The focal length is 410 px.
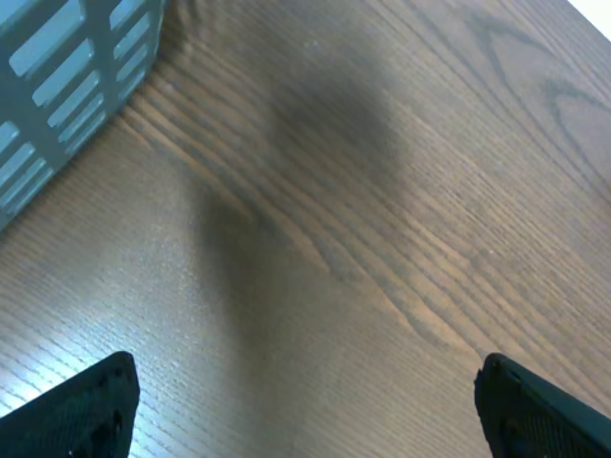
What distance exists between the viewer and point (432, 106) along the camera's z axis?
0.33m

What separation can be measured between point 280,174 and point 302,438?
0.556ft

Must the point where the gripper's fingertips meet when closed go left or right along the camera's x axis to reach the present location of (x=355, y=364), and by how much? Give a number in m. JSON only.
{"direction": "right", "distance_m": 0.035}

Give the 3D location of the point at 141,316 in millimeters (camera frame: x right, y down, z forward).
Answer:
(-95, 51, 240)

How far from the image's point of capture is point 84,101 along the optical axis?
0.16 metres

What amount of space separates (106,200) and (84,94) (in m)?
0.10

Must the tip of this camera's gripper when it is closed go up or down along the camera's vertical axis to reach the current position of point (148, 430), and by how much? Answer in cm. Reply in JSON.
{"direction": "down", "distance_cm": 8.0}

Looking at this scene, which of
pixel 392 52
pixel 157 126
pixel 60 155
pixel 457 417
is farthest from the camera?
pixel 392 52

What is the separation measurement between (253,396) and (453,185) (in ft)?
0.69

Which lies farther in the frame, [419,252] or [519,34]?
[519,34]

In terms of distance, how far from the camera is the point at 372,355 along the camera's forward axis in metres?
0.28

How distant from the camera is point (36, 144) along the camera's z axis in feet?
0.49

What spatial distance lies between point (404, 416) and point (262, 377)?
0.10 meters

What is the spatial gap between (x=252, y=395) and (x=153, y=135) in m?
0.17

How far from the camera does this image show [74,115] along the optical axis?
0.16 meters

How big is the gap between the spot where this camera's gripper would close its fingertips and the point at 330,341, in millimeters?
182

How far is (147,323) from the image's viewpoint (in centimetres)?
24.0

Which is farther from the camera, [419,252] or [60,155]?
[419,252]

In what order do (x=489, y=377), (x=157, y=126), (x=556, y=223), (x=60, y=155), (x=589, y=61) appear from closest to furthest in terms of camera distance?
1. (x=489, y=377)
2. (x=60, y=155)
3. (x=157, y=126)
4. (x=556, y=223)
5. (x=589, y=61)

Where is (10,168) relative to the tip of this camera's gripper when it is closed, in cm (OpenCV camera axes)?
(-10.3, -5.5, 4.9)

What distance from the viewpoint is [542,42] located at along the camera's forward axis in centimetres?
37.6

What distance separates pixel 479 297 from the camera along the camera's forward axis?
31.3cm

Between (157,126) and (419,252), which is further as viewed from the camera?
(419,252)

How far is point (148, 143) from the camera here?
25.6 centimetres

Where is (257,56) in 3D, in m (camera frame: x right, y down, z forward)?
(-0.033, -0.120, 0.287)

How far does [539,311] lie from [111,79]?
13.21 inches

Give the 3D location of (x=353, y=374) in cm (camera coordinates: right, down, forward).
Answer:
(3.2, 9.7, 27.4)
